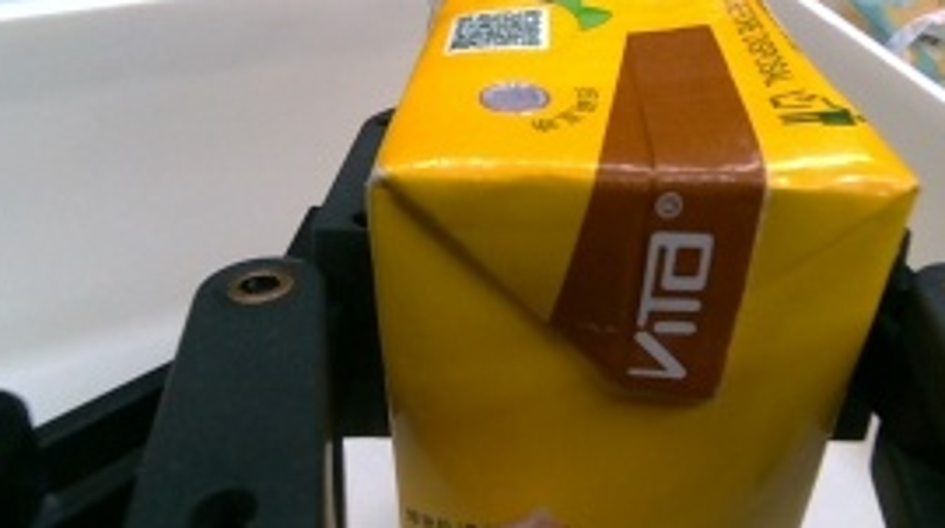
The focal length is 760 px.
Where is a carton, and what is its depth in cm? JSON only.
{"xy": [624, 274], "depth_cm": 6.4}
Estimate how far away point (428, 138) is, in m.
0.065
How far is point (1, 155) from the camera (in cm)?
13.4
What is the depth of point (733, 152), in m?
0.064
